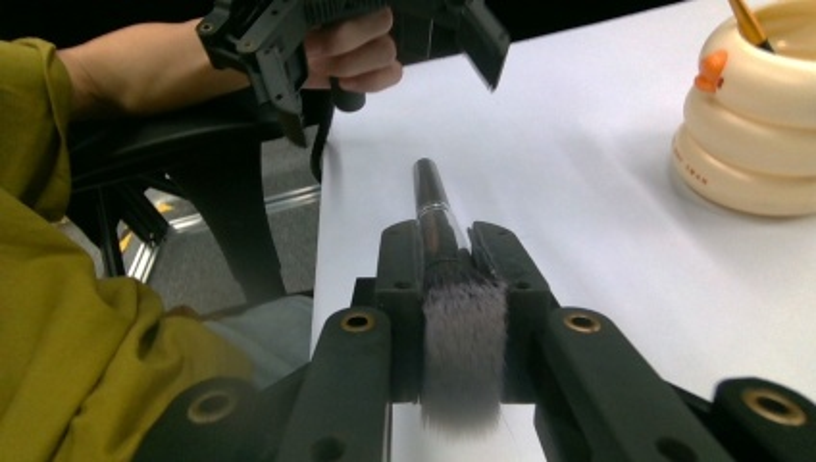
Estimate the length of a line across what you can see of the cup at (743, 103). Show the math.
Real size ≈ 10.1 cm
Endpoints: (743, 39), (743, 210)
Size in the image = 210 − 39 = 171 px
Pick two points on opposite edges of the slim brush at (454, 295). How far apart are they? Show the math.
Real size ≈ 1.4 cm
Endpoints: (425, 297), (504, 294)
Size in the image = √((504 − 425)² + (297 − 294)²) = 79 px
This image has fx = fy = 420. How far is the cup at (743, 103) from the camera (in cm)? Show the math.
Depth = focal length × real size ÷ size in the image = 420 × 10.1 ÷ 171 = 24.8 cm
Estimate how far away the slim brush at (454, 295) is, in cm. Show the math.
Depth = focal length × real size ÷ size in the image = 420 × 1.4 ÷ 79 = 7.4 cm
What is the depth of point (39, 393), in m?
0.242
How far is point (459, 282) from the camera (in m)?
0.081
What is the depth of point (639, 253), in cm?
26.4
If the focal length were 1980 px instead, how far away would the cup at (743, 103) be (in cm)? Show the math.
Depth = focal length × real size ÷ size in the image = 1980 × 10.1 ÷ 171 = 116.9 cm
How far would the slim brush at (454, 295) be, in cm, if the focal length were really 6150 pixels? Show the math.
Depth = focal length × real size ÷ size in the image = 6150 × 1.4 ÷ 79 = 109.0 cm
